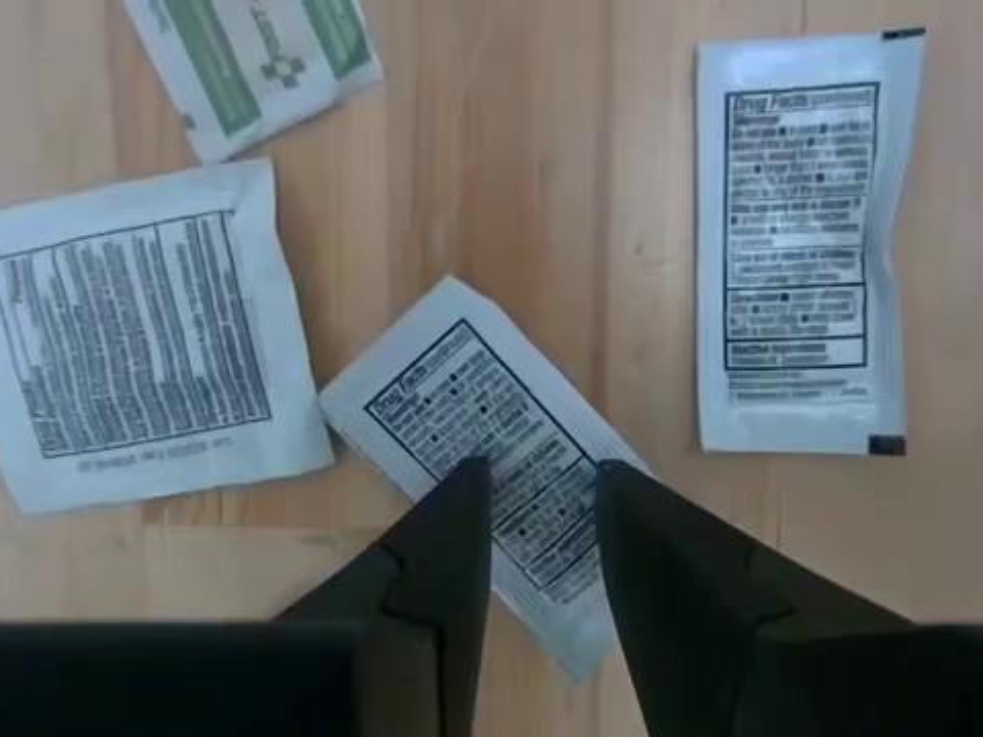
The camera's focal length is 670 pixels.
For the fingers to point straight at the long green-striped packet at 261,60, how much horizontal and vertical travel is needed? [centimeters] Format: JSON Count right and up as positive.
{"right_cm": -4.3, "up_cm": 6.4}
how much further does the gripper need to advance to be level with the long green-striped packet at 261,60
[centimeters] Format: JSON
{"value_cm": 1.1}
